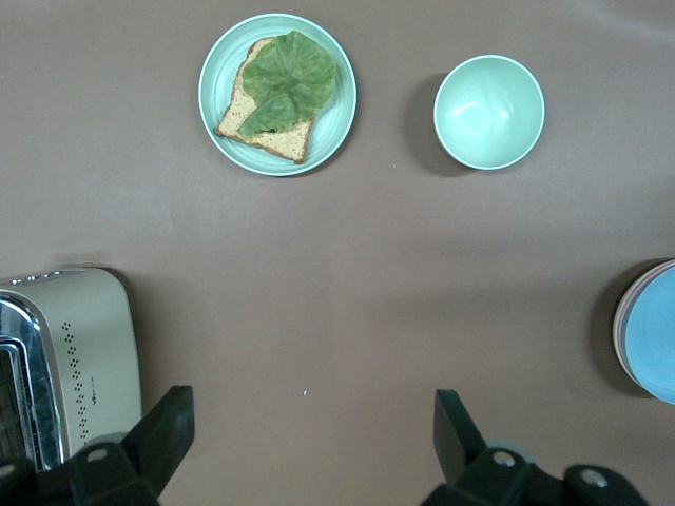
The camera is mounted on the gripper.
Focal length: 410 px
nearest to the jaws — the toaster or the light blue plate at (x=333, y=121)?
The toaster
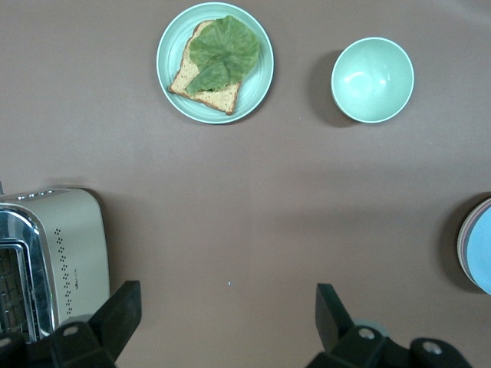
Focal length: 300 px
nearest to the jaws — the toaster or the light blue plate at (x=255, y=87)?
The toaster
